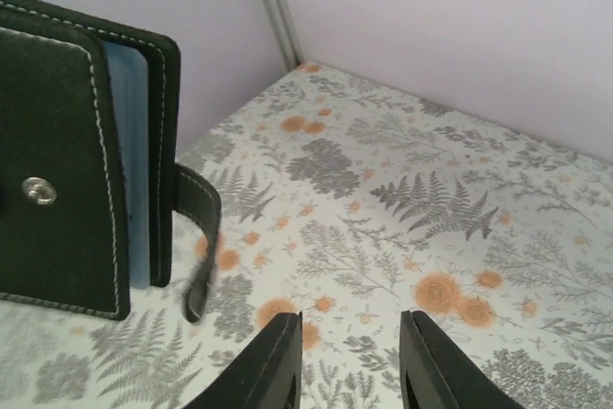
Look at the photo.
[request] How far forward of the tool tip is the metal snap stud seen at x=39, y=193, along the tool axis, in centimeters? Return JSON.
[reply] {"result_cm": 2.9}
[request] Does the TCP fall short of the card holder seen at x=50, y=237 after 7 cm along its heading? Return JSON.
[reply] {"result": false}
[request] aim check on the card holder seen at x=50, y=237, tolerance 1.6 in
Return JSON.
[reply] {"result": false}
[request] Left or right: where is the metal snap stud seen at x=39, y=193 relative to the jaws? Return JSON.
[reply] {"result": "left"}
